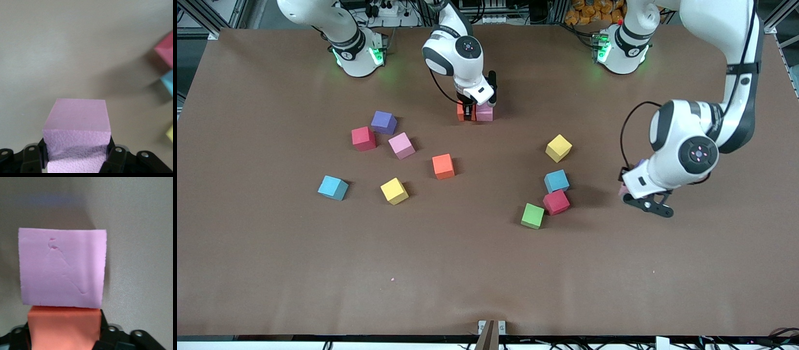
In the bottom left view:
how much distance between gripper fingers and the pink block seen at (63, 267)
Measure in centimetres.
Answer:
8.3
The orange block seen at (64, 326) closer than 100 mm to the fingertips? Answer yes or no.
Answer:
Yes.
